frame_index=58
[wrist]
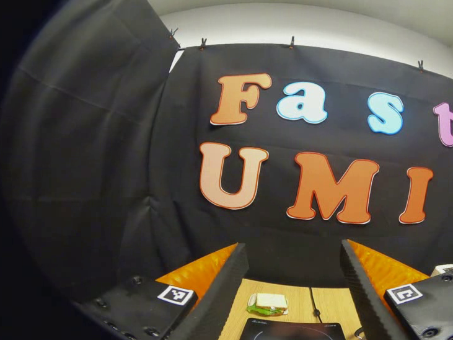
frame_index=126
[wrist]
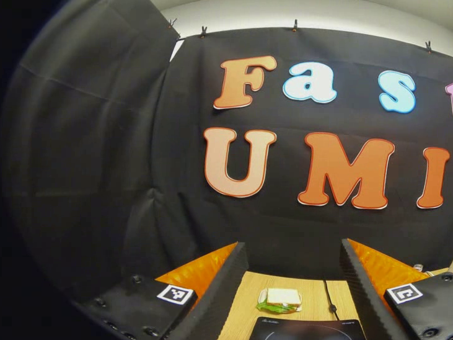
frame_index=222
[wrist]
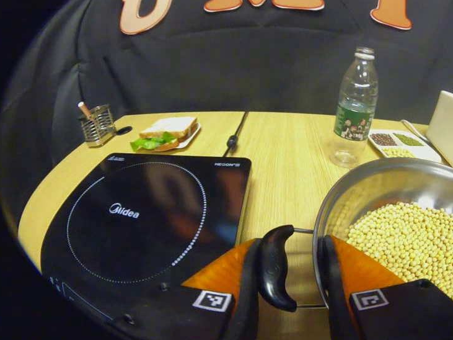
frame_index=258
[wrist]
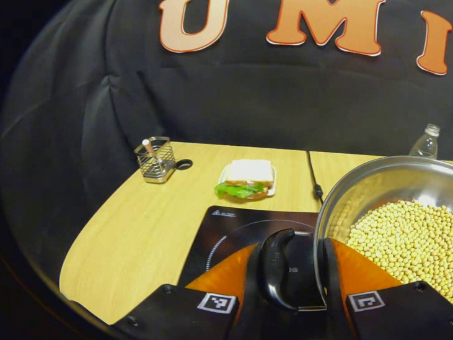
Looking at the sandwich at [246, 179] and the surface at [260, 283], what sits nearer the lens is the surface at [260, 283].
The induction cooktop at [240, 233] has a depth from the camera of three hundred twelve millimetres.
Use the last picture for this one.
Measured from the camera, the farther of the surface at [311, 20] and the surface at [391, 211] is the surface at [311, 20].
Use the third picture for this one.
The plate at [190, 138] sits four hundred forty millimetres from the camera.
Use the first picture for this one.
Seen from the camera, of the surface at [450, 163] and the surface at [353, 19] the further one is the surface at [353, 19].
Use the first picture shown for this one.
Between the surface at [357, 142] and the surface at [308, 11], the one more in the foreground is the surface at [357, 142].
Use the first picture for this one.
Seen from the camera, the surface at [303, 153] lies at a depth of seven hundred forty-one millimetres.
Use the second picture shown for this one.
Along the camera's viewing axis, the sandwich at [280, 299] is four hundred eighty-three millimetres out.
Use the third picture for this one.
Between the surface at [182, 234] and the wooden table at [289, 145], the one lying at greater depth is the wooden table at [289, 145].
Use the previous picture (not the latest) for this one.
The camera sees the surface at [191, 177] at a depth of two hundred fifty-three millimetres.
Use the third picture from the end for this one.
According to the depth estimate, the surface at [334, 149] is six hundred thirty-seven millimetres from the camera.
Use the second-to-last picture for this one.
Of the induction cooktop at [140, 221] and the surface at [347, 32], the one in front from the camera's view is the induction cooktop at [140, 221].
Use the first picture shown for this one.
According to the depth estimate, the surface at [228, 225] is eight hundred fifty-three millimetres from the camera.
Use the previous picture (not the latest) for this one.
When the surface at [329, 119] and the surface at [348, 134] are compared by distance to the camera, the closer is the surface at [348, 134].
